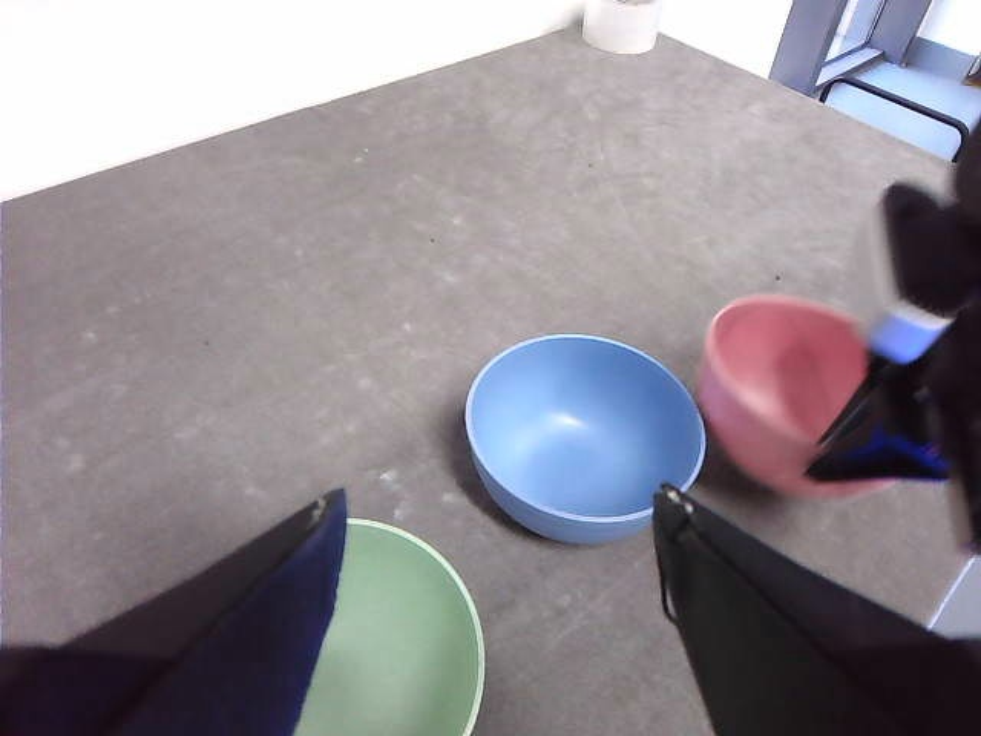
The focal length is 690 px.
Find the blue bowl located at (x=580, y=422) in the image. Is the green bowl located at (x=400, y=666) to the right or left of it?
left
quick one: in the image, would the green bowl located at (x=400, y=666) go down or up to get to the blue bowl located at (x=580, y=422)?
up
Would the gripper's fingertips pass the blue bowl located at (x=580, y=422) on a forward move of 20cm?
no
